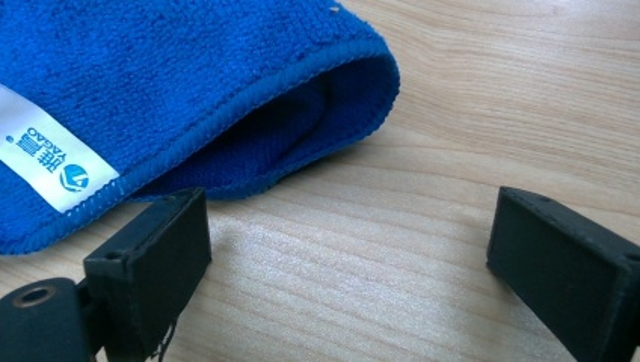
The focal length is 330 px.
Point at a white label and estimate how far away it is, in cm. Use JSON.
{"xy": [65, 171], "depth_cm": 9.8}
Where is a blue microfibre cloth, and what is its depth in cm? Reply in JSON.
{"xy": [215, 91], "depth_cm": 8.9}
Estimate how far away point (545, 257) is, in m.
0.067
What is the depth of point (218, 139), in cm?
11.2
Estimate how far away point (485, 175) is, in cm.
11.3
